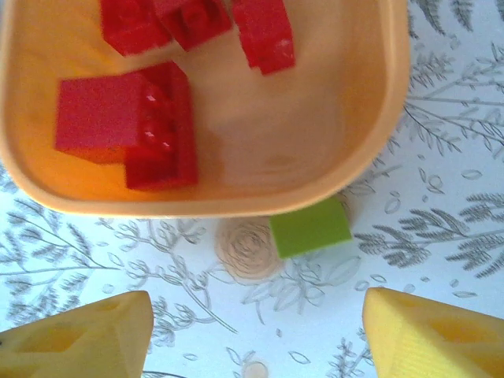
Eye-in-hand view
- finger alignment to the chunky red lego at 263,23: right 0.4 cm / up 8.2 cm
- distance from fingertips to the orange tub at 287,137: 9.7 cm
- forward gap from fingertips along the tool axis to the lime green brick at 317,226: 4.0 cm
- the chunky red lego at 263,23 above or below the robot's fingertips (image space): above
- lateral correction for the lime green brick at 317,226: right 2.6 cm
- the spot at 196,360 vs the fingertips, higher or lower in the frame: lower
